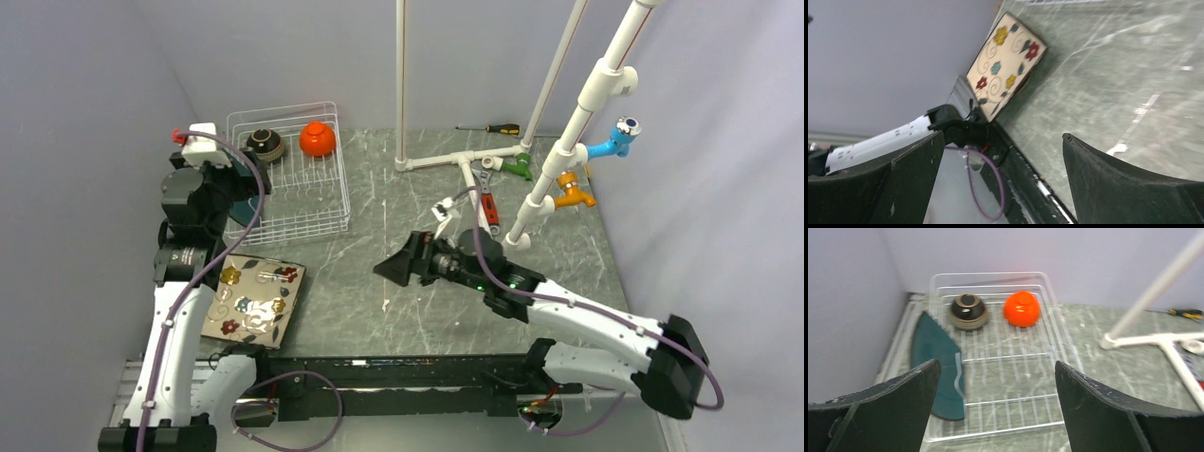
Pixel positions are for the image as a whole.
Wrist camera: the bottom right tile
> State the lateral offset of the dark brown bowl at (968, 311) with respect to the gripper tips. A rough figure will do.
9 cm to the left
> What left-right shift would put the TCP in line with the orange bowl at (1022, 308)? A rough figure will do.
5 cm to the right
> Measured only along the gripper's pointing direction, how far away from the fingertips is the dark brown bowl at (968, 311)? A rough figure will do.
about 30 cm
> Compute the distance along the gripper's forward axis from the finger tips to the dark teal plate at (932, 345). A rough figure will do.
about 14 cm
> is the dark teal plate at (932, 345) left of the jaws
yes
